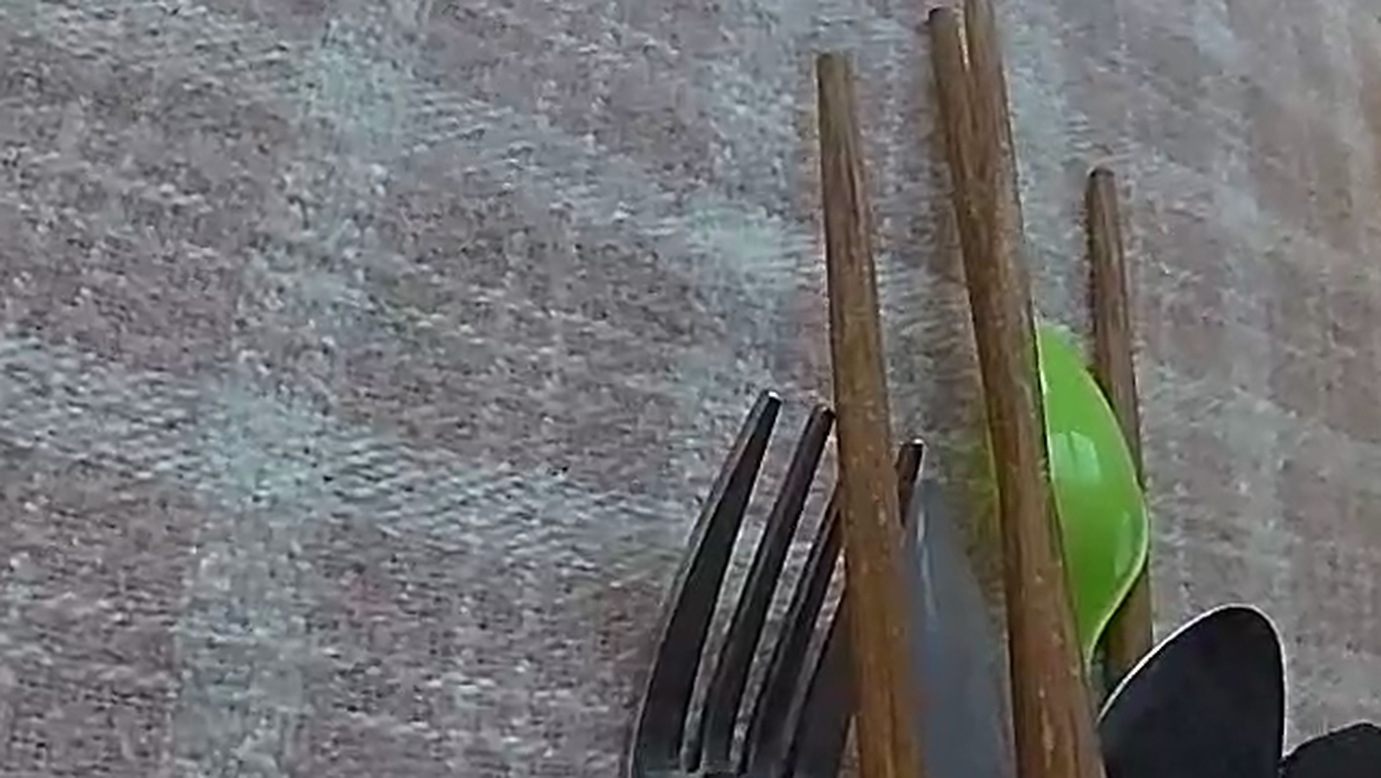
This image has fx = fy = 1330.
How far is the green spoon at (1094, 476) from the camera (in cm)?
17.7
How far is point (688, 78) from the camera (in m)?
0.15
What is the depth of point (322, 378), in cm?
11.7
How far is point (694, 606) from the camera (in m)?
0.13
